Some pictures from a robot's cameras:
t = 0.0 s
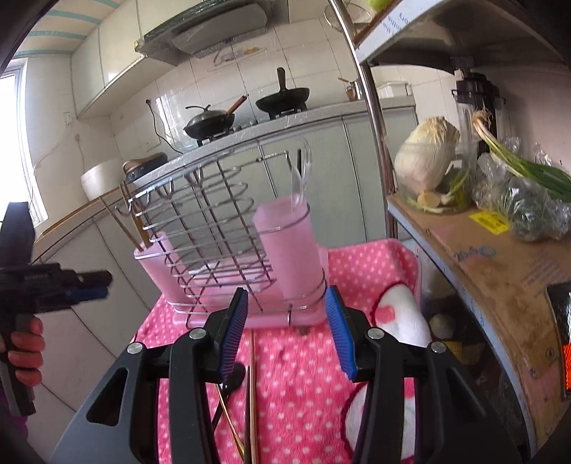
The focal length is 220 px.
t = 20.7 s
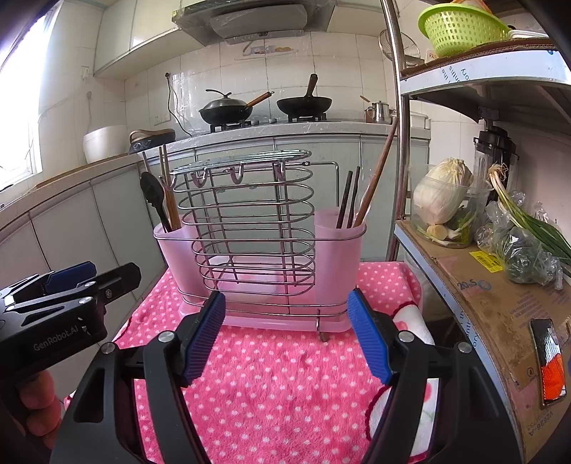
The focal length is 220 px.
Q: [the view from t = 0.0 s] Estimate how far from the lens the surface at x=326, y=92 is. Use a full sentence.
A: In camera coordinates, the surface at x=326, y=92 has a depth of 125 cm.
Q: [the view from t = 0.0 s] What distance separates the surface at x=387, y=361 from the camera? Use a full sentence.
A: The range from the camera to the surface at x=387, y=361 is 6 cm.
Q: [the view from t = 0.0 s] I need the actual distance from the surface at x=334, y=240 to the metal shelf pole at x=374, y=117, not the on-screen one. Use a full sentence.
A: The real-world distance between the surface at x=334, y=240 and the metal shelf pole at x=374, y=117 is approximately 76 cm.
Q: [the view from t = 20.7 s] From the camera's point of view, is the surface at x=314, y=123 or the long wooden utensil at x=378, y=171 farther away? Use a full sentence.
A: Of the long wooden utensil at x=378, y=171 and the surface at x=314, y=123, the one farther from the camera is the surface at x=314, y=123.
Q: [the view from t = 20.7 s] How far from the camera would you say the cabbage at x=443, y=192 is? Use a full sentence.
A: Along the camera's viewing axis, the cabbage at x=443, y=192 is 37 cm out.
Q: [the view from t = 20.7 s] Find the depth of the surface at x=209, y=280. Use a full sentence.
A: The distance from the camera to the surface at x=209, y=280 is 32 cm.
